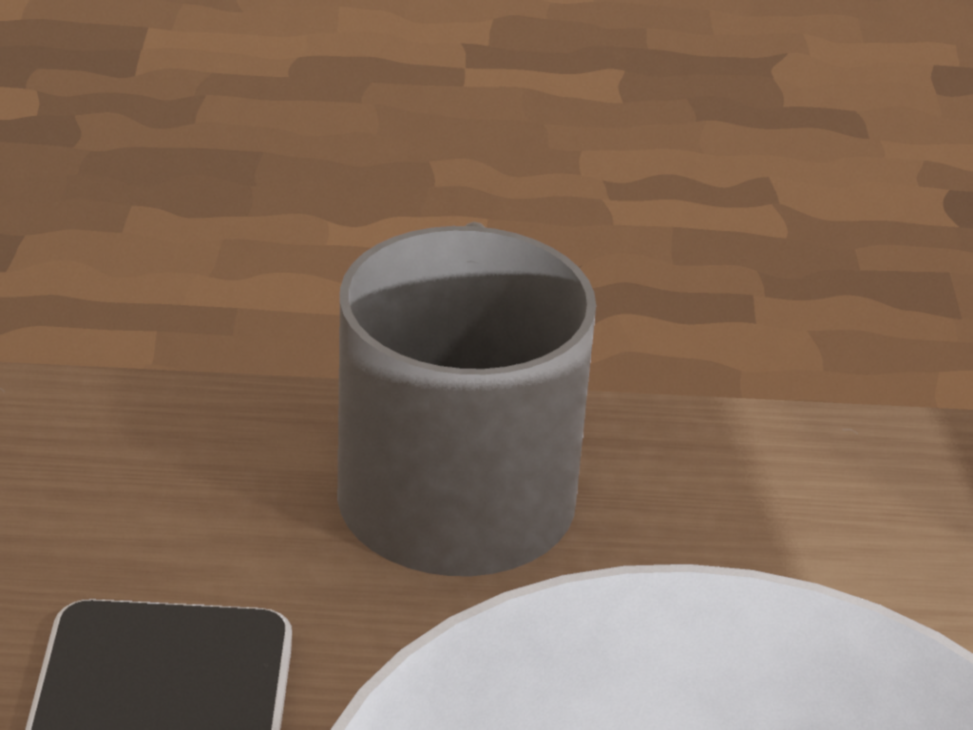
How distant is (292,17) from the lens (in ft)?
7.901

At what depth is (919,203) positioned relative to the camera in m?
2.159

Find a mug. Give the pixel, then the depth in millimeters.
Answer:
[454, 431], 691 millimeters

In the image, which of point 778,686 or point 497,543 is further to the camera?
point 497,543

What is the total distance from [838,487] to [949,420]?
65 millimetres

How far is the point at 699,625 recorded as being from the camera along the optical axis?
1.898 ft

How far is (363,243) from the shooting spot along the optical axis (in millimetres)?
2049

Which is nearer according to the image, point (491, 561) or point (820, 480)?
point (491, 561)

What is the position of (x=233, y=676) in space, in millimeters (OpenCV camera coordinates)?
(-81, 100, 675)

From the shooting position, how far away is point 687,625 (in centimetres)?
57.9

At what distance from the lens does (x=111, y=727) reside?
655 millimetres

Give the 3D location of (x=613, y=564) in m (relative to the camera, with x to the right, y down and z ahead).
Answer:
(0.044, 0.070, 0.739)

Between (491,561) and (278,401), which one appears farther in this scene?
(278,401)

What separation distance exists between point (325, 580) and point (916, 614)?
204 millimetres

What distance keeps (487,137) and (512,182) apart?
0.299ft

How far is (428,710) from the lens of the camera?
556 millimetres

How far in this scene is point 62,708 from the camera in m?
0.661

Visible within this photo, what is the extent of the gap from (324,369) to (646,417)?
3.609ft
